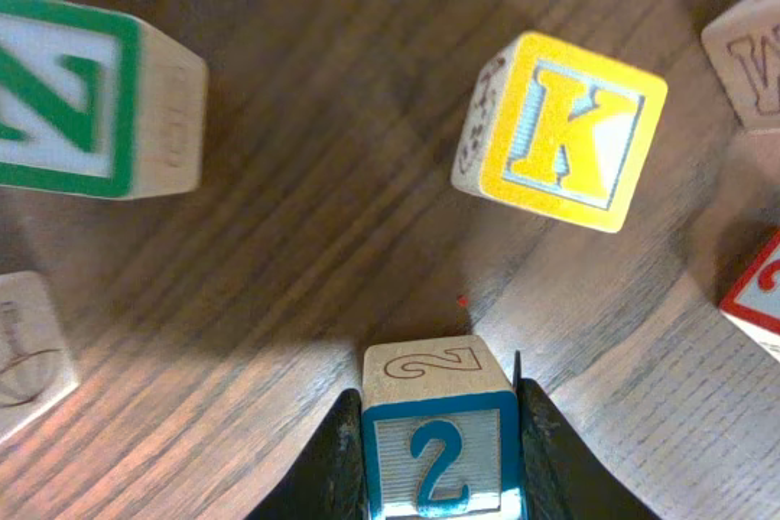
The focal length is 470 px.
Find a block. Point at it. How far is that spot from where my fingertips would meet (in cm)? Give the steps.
Where the fingertips would meet: at (427, 430), depth ≈ 9.5 cm
Block: at (566, 107), depth ≈ 8.5 cm
Forward = object depth - fingertip depth = 8.5 - 9.5 = -1.0 cm
Right of the fingertips ≈ 2.5 cm
Down from the fingertips ≈ -6.2 cm
Distance = √(forward² + right² + down²) = √((-1.0)² + 2.5² + (-6.2)²) = 6.8 cm
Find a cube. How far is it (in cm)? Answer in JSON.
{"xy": [441, 416], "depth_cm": 8.6}
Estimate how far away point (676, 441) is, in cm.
13.7
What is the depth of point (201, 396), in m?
0.12
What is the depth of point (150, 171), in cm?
8.4
